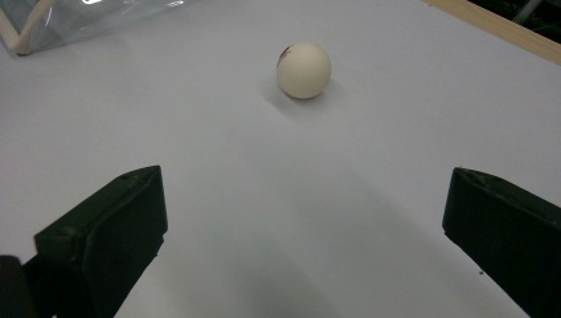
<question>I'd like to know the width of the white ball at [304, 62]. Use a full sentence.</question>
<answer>To fit around the white ball at [304, 62], the fingers should spread 38 mm.</answer>
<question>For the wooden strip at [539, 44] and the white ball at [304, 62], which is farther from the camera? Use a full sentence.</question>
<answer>Between the wooden strip at [539, 44] and the white ball at [304, 62], the greater distance from the camera belongs to the wooden strip.</answer>
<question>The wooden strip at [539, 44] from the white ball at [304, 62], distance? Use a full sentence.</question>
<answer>A straight line from the wooden strip at [539, 44] to the white ball at [304, 62] would be 299 mm long.</answer>
